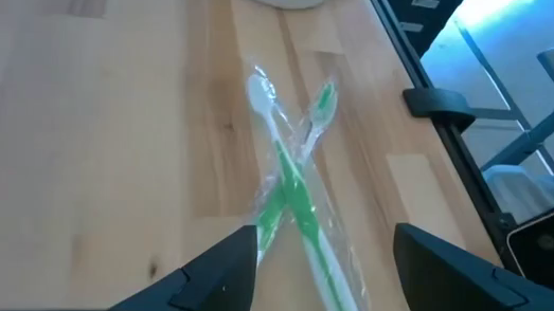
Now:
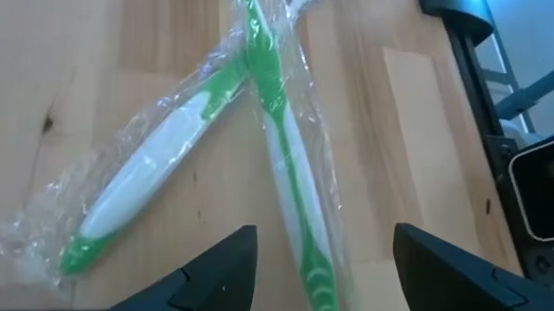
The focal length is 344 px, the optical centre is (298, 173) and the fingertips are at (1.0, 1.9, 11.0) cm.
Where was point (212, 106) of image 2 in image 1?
[265, 239]
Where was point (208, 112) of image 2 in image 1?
[263, 245]
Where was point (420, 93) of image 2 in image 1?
[421, 188]
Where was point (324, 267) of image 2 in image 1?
out of view
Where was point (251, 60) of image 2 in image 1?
[288, 198]
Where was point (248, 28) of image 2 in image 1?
[282, 173]
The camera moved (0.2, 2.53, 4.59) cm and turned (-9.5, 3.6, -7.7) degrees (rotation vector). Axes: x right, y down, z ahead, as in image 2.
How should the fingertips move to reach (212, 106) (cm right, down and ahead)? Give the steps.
Same point in image 1: (265, 239)
Lens distortion: small
With the camera's turn undone = (265, 239) rotated by (9.5, -3.6, 7.7) degrees = (239, 175)
Shift in y = 175 - 106 = 69 px
Pixels from centre = 175 - 173 = 2 px
Depth = (focal length * move down - pixels from centre * move ahead) / shift = (344 * 2.53 - 2 * 4.59) / 69 = (870.32 - 9.18) / 69 = 861.14 / 69 = 12.5 cm
Right of the camera = (x - centre x) * depth / focal length = (212 - 298) * 12.5 / 344 = -3.1 cm
Down from the camera = (y - centre y) * depth / focal length = (106 - 173) * 12.5 / 344 = -2.4 cm
From the fingertips = (right, down, depth) - fingertips = (-3.1, -2.4, 12.5) - (1.0, 1.9, 11.0) = (-4.1, -4.3, 1.5) cm
Would the fingertips close on that exact spot? no
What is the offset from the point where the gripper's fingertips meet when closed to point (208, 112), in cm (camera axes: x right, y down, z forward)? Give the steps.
Same point in image 1: (263, 245)
Lens distortion: small
With the camera's turn undone = (263, 245) rotated by (9.5, -3.6, 7.7) degrees = (236, 181)
Shift in y = 181 - 112 = 69 px
Pixels from centre = 181 - 173 = 8 px
Depth = (focal length * move down - pixels from centre * move ahead) / shift = (344 * 2.53 - 8 * 4.59) / 69 = (870.32 - 36.72) / 69 = 833.6 / 69 = 12.1 cm
Right of the camera = (x - centre x) * depth / focal length = (208 - 298) * 12.1 / 344 = -3.2 cm
Down from the camera = (y - centre y) * depth / focal length = (112 - 173) * 12.1 / 344 = -2.1 cm
From the fingertips = (right, down, depth) - fingertips = (-3.2, -2.1, 12.1) - (1.0, 1.9, 11.0) = (-4.2, -4.0, 1.1) cm
Would the fingertips close on that exact spot? no
